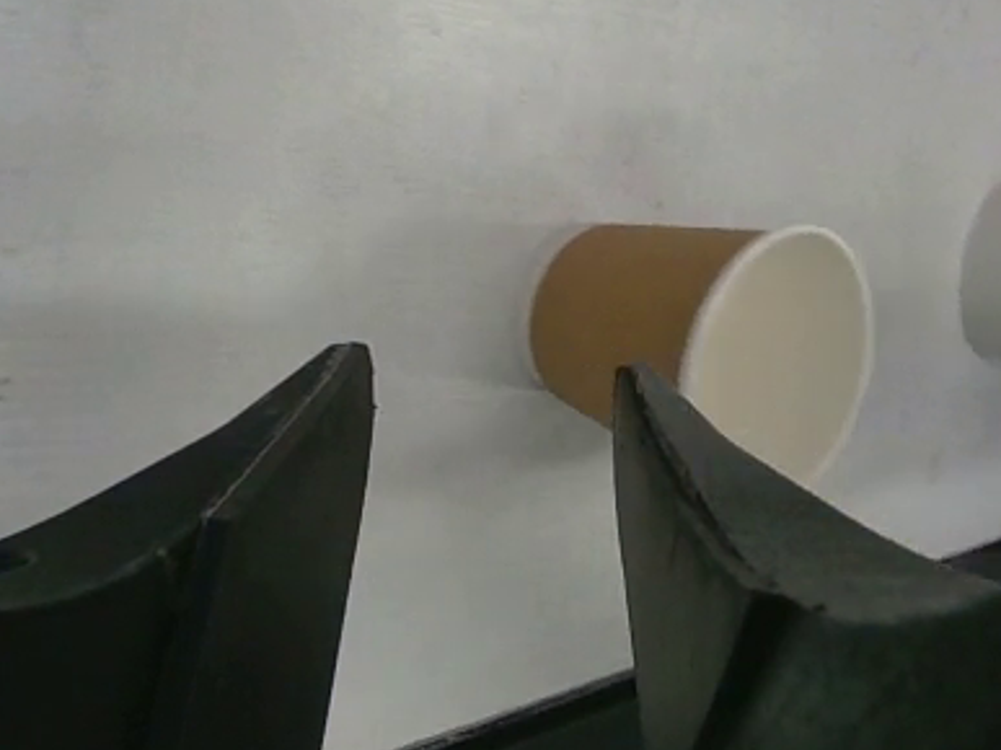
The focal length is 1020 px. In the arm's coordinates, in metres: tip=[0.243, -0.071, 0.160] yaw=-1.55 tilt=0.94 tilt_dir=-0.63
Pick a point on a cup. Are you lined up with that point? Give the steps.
Cup: at (748, 319)
Where the gripper would land if lowered straight down: (142, 241)
Offset right in the image ≈ 0.190 m
Offset up in the image ≈ -0.041 m
Image right, in the arm's axes = (cos(yaw), sin(yaw)) = (cos(-1.55), sin(-1.55)) = (0.021, -1.000)
Image up, in the arm's axes = (-sin(yaw), cos(yaw)) = (1.000, 0.021)
Move = offset right * image right + offset up * image up = 0.190 * (0.021, -1.000) + (-0.041) * (1.000, 0.021) = (-0.037, -0.191) m
Goal = tip + move = (0.243, -0.071) + (-0.037, -0.191) = (0.206, -0.262) m
Length of the move = sqrt((-0.037)^2 + (-0.191)^2) = 0.195 m
Lined up (within 0.02 m)? 0.195 >= 0.02, so no
